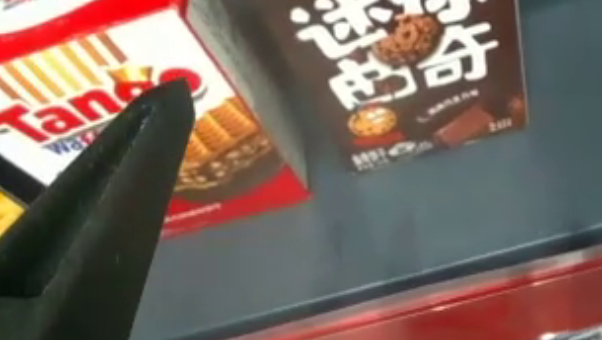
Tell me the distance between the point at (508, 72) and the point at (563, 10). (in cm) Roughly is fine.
9
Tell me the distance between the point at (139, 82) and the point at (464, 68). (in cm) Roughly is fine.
13
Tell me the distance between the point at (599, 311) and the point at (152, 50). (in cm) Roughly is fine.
21
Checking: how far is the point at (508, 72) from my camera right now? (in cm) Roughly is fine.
26
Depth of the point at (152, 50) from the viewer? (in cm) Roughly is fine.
22
